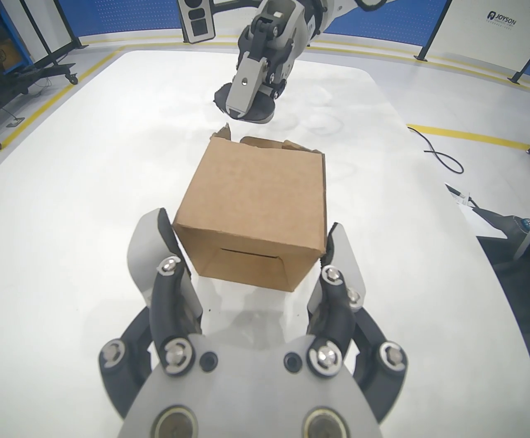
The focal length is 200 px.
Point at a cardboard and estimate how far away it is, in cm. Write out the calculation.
Pixel: (249, 221)
Edge pixels: (185, 192), (326, 230)
Size in pixels = sqrt((326 - 185)^2 + (230 - 192)^2) = 146 px
Real size ≈ 7.8 cm
Depth = focal length * real size / size in pixels = 200 * 7.8 / 146 = 10.7 cm
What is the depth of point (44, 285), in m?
0.154
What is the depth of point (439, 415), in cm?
11.3
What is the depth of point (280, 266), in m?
0.123
